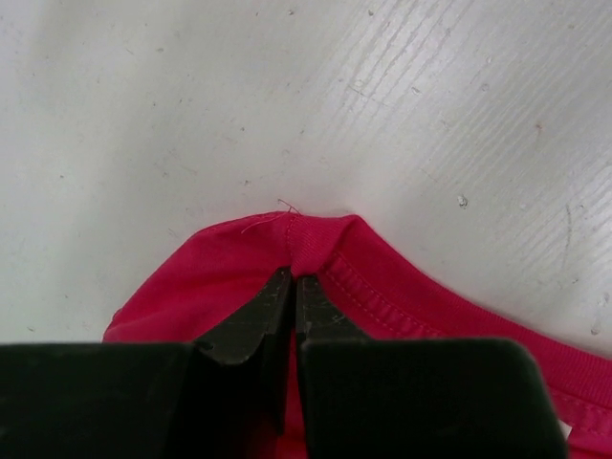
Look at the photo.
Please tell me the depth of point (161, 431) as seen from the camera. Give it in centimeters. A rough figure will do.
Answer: 3 centimeters
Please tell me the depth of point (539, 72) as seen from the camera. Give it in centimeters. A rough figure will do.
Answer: 12 centimeters
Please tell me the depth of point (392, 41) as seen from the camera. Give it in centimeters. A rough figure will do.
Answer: 12 centimeters
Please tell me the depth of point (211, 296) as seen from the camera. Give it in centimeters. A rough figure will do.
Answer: 16 centimeters
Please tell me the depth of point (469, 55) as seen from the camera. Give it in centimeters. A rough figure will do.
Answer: 12 centimeters
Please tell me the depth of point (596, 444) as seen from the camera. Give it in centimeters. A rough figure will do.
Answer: 13 centimeters
